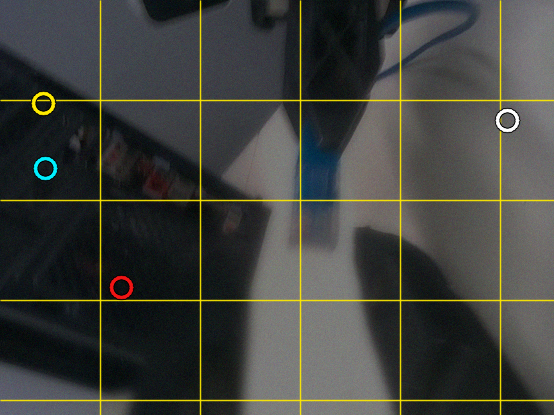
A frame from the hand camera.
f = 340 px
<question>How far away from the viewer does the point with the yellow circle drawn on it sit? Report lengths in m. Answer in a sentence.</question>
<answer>Looking through the camera, the point with the yellow circle drawn on it is about 0.276 m away.</answer>
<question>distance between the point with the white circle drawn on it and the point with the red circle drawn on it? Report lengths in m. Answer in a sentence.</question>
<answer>The estimated distance from the point with the red circle drawn on it to the point with the white circle drawn on it is 0.270 m.</answer>
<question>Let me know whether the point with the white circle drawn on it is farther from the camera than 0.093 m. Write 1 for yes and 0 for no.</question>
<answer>1</answer>
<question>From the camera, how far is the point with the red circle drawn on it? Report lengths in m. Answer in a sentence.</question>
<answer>Looking through the camera, the point with the red circle drawn on it is about 0.257 m away.</answer>
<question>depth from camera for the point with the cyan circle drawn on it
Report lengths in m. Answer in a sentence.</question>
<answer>The distance between the lens and the point with the cyan circle drawn on it is 0.259 m.</answer>
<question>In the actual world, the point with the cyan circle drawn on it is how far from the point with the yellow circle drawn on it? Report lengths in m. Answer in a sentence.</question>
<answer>The distance of the point with the cyan circle drawn on it from the point with the yellow circle drawn on it is about 0.060 m.</answer>
